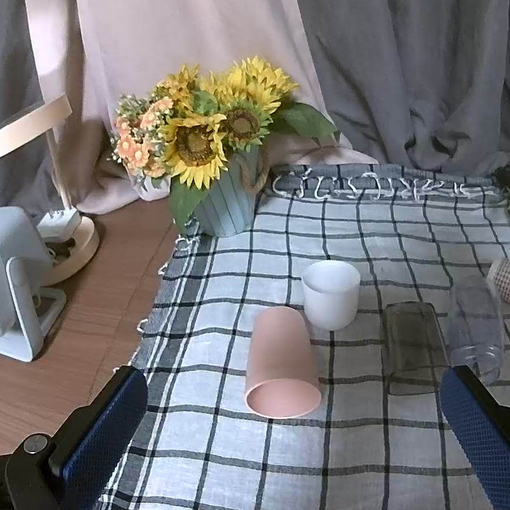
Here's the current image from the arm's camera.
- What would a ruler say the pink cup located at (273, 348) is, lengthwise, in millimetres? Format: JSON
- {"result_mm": 120}
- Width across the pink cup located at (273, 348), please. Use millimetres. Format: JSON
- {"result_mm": 64}
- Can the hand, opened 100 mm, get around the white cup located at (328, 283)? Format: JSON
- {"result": true}
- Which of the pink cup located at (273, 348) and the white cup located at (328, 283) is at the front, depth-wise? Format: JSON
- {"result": "pink cup"}
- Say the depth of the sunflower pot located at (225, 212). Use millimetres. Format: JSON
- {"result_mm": 552}
